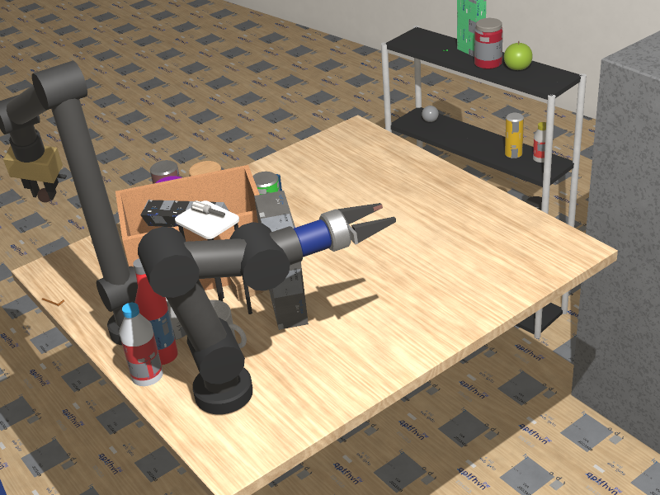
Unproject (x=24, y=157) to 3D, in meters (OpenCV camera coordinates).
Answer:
(-0.651, -0.191, 2.090)

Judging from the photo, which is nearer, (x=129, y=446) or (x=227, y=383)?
(x=227, y=383)

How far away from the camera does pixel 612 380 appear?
2.804 metres

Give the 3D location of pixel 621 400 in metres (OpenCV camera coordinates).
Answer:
(0.835, 0.438, 2.808)

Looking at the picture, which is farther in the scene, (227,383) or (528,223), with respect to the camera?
(528,223)

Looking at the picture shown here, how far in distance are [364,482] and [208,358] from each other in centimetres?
118.5

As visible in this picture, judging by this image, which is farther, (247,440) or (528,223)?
(528,223)

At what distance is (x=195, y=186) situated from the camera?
2195 millimetres

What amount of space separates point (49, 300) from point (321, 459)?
3.478 feet

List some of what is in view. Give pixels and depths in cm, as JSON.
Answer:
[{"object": "bottle", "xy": [156, 315], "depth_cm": 187.1}]

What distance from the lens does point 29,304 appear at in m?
3.574

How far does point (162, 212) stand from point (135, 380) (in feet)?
1.320

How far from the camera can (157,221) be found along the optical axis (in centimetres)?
213.6

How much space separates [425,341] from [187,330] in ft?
1.608

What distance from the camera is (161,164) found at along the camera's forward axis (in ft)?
7.672

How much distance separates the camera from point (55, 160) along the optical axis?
7.015 feet

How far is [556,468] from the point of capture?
2.766 meters

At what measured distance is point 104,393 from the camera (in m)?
3.162
